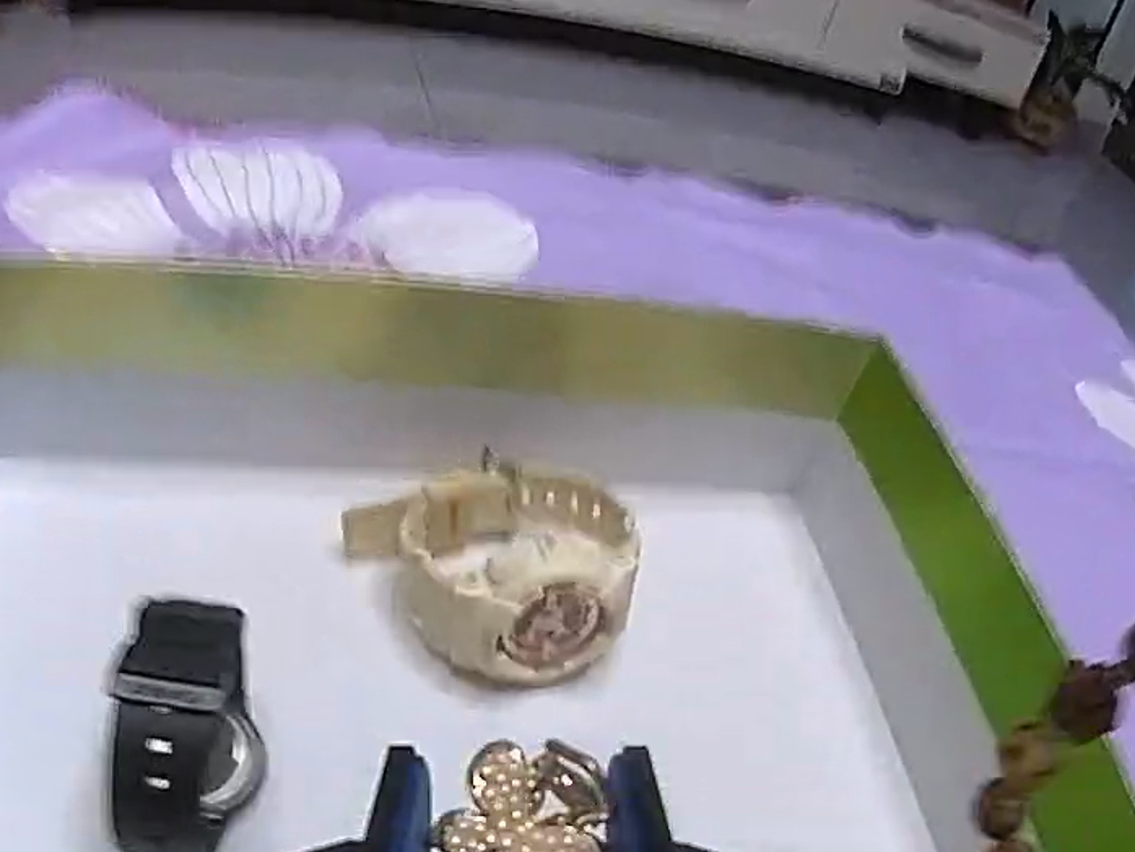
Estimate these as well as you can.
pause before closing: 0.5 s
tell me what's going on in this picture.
a gripper is over a sparkly gold piece in a white and green box that also holds two watches, with a beaded string at the right edge and a floral cloth underneath.
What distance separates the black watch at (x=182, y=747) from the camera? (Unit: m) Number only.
0.165
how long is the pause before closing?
0.5 seconds
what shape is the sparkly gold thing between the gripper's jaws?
like a flower
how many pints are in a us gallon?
there are 8 pints in a us gallon.
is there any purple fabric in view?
yes, there's purple fabric around the outside of the box.
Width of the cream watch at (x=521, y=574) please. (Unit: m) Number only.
0.068
